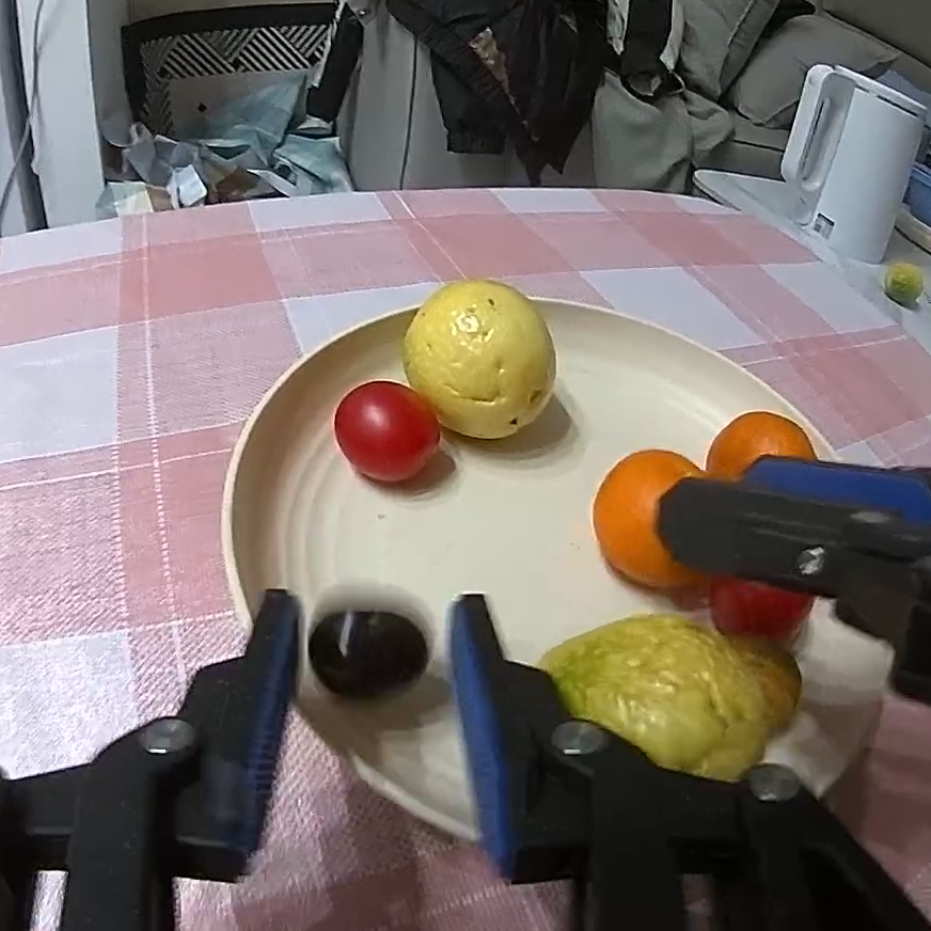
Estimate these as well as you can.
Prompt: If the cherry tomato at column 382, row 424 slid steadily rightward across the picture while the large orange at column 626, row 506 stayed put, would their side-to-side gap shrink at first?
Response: yes

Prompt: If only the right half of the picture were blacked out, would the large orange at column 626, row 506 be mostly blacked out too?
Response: yes

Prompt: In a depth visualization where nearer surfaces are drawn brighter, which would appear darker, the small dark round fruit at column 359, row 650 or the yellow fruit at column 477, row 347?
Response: the yellow fruit

